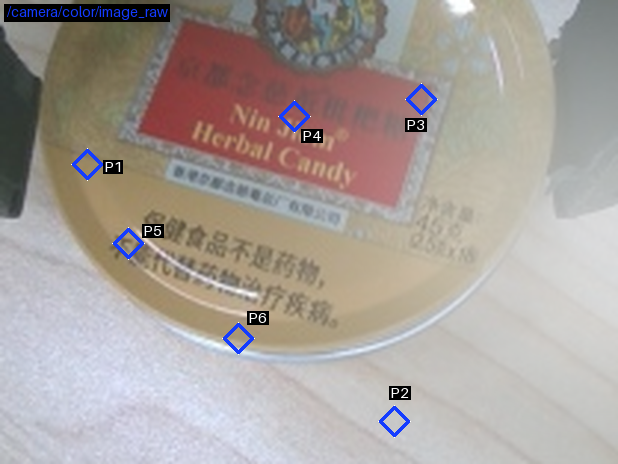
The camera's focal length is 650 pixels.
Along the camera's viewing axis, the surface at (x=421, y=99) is 7.3 centimetres out.
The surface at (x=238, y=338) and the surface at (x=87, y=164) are 2.9 centimetres apart.
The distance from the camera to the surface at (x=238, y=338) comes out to 7.3 centimetres.
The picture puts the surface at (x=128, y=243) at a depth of 7.9 centimetres.
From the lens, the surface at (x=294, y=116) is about 8.5 centimetres away.
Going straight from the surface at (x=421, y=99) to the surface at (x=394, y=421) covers 5.0 centimetres.
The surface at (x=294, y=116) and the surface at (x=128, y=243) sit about 2.7 centimetres from each other.
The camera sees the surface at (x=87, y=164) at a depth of 8.0 centimetres.
